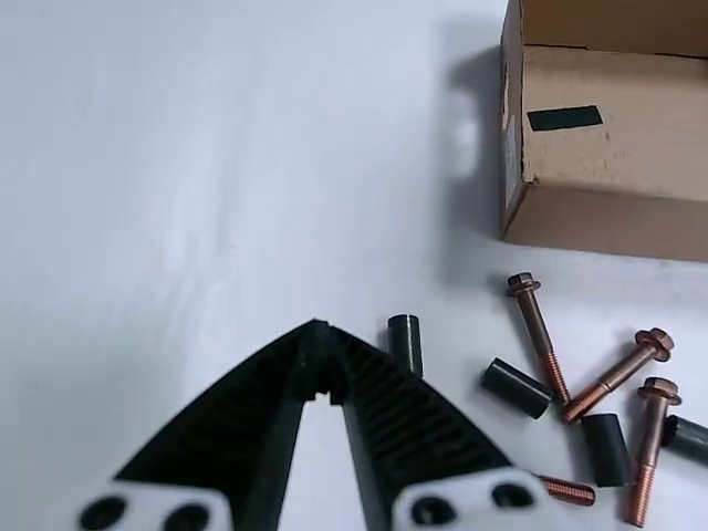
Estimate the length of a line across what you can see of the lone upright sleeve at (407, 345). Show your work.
True size: about 1.8 cm
Edge pixels: (388, 347), (420, 345)
Size in pixels = sqrt((420 - 388)^2 + (347 - 345)^2) = 32 px
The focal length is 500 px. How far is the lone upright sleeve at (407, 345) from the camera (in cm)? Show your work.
Depth = focal length * true size / size in pixels = 500 * 1.8 / 32 = 28.1 cm
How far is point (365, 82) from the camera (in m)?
0.393
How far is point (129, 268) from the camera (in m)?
0.322
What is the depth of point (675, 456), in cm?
26.0
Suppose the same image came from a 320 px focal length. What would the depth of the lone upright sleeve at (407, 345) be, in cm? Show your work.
Depth = focal length * true size / size in pixels = 320 * 1.8 / 32 = 18.0 cm
